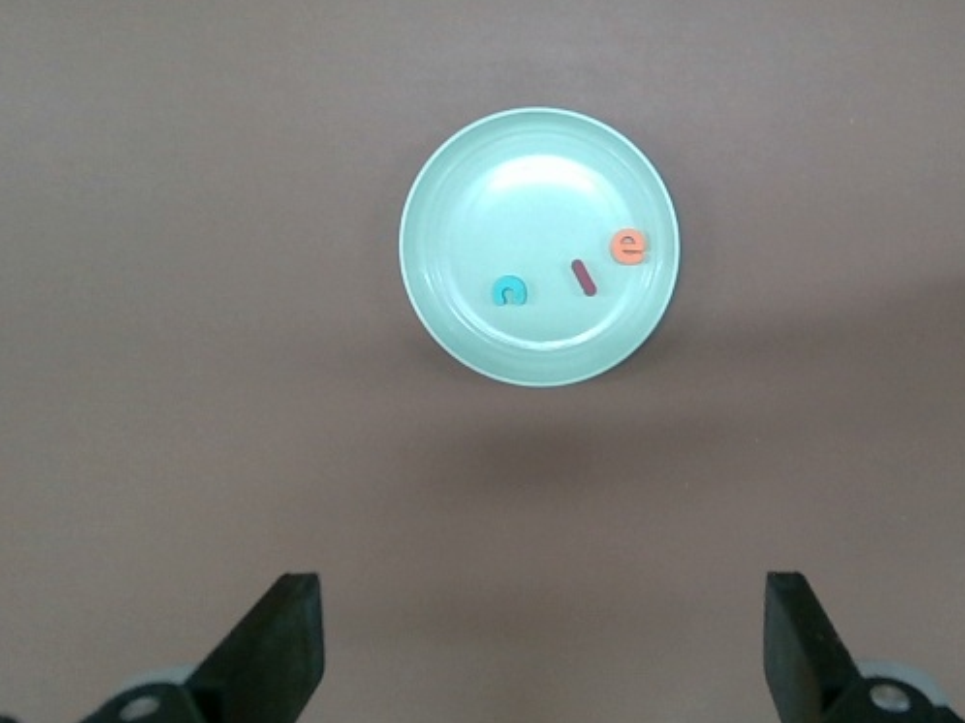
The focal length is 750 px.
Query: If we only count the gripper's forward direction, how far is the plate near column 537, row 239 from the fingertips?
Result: 39.2cm
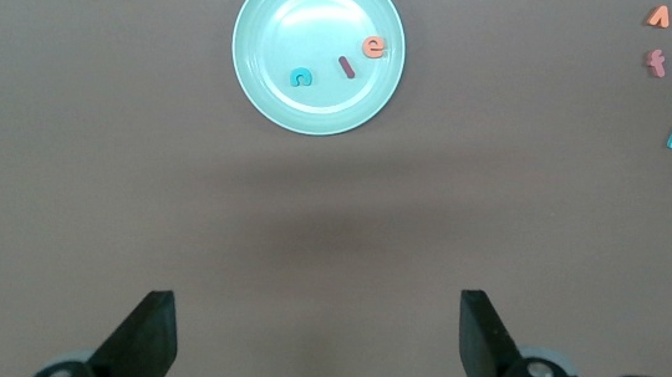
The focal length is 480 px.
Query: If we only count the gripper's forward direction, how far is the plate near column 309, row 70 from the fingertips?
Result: 41.8cm
